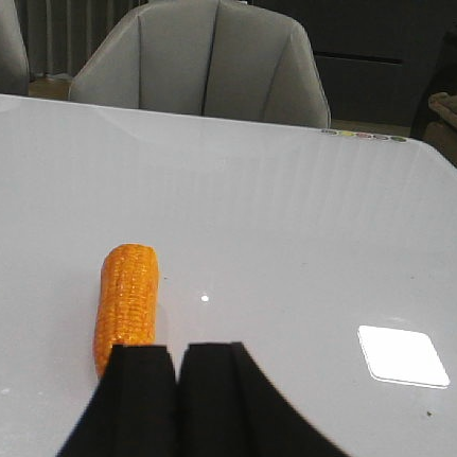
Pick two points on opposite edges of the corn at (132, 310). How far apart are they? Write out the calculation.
Actual size ≈ 3.9 cm
Endpoints: (98, 308), (156, 313)
Size in the image = √((156 - 98)² + (313 - 308)²) = 58 px
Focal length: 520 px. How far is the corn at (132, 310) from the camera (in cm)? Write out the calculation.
Depth = focal length × actual size / size in the image = 520 × 3.9 / 58 = 35.0 cm
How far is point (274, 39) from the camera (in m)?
0.961
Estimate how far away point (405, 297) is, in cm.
45.0
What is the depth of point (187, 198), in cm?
58.6
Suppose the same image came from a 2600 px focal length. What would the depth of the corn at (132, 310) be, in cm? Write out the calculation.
Depth = focal length × actual size / size in the image = 2600 × 3.9 / 58 = 174.8 cm
